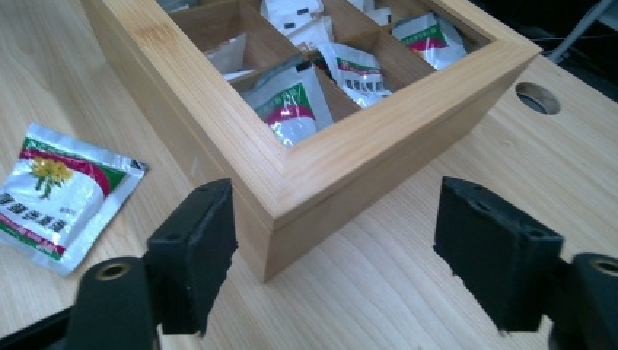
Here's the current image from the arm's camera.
Measured from the camera, the closer of point 282,37 and the box @ 350,168 is the box @ 350,168.
Seen from the camera, point 178,19 lies at a depth of 19.4 centimeters.
Along the camera's viewing axis, point 127,200 is 20.0 centimeters out.
In the depth comparison of point 583,134 and point 386,188, the closer one is point 386,188.
Measured in 3D, the distance from the box @ 350,168 to point 583,134 is 31.7 centimeters.
The range from the camera to point 194,48 is 15.5 centimeters.
Measured from the camera, point 454,40 is 24.5 centimeters away.
Taking depth into account, point 127,200 and point 386,188 are 17.0 centimeters apart.
